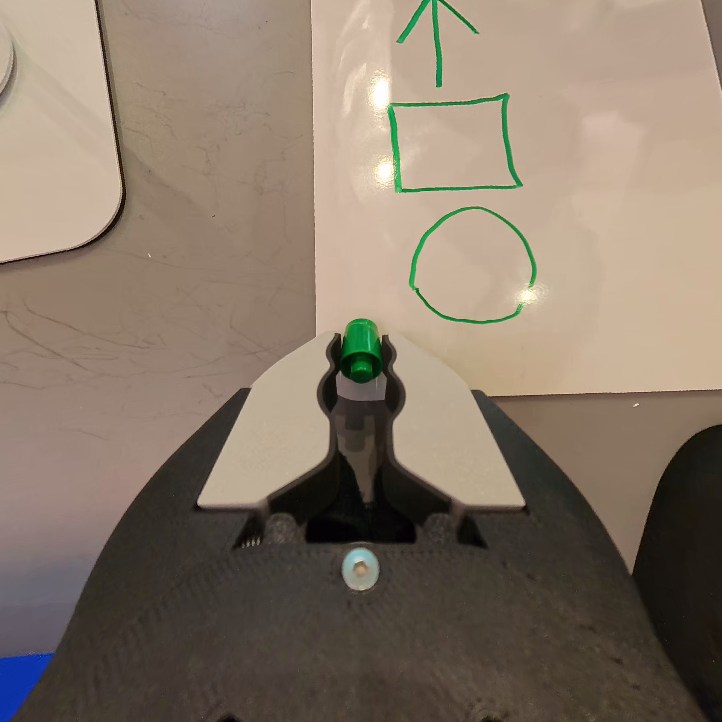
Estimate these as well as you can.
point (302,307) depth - 5.9 in
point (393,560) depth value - 2.0 in
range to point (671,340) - 5.9 in
